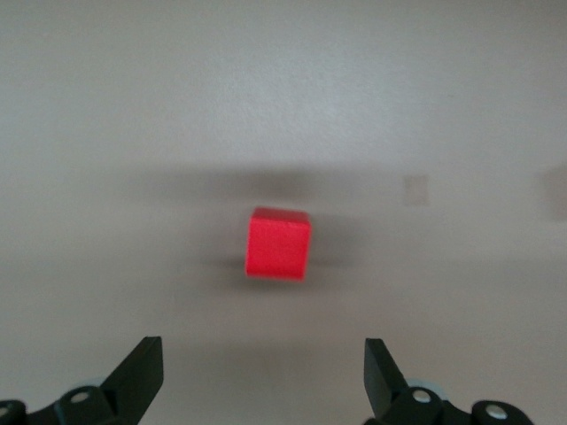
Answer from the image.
Q1. Teleop check — nudging the hand 3 inches forward, would it still be short of the red block @ (278,232)? Answer yes or no.
A1. yes

Q2. What's the planar correction from the current tool axis to the red block @ (278,232)? (Unit: inches) Number only. Count left and up as positive.
A2. (-0.2, 1.6)

